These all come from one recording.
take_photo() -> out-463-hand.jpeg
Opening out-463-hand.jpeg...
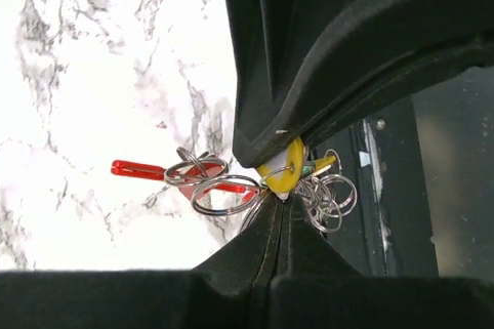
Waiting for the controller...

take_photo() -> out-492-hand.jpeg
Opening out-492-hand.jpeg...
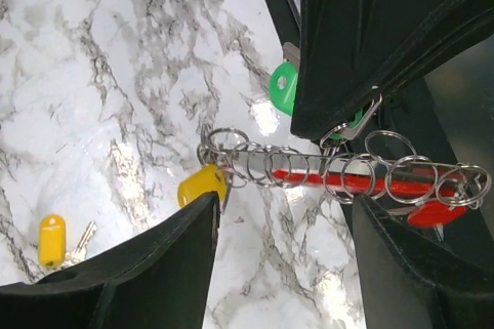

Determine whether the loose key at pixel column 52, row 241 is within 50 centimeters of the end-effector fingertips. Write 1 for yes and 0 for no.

1

